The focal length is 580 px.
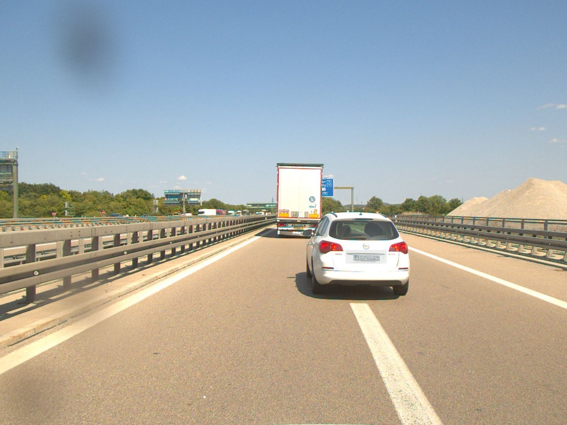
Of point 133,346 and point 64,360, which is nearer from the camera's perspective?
point 64,360

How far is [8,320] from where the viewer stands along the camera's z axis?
25.3 ft

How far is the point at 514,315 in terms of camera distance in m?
8.67

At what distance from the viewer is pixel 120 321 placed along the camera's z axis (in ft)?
26.5

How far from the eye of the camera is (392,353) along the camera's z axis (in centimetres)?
630

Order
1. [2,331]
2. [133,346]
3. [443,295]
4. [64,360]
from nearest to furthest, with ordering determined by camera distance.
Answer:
[64,360]
[133,346]
[2,331]
[443,295]

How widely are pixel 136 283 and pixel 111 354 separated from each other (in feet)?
18.2

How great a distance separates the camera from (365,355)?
6226 mm

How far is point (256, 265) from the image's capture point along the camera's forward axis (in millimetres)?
16356

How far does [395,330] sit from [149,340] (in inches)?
122

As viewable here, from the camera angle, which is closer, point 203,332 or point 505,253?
point 203,332

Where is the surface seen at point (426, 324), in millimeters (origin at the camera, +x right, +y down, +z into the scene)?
(1969, 1466, 7982)

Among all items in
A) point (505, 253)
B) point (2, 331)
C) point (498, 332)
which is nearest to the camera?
point (2, 331)

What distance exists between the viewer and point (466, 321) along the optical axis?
8267 mm

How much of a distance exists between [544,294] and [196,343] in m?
7.19

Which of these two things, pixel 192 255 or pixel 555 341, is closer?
pixel 555 341

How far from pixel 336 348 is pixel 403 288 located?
10.3 feet

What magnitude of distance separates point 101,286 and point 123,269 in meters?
2.99

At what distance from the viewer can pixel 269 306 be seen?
934 centimetres

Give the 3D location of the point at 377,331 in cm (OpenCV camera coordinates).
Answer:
(121, 145, 746)

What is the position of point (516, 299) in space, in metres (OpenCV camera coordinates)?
(4.12, 1.48, 10.23)

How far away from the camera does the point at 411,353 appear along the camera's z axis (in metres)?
6.43

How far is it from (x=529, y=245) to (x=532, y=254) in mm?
1276
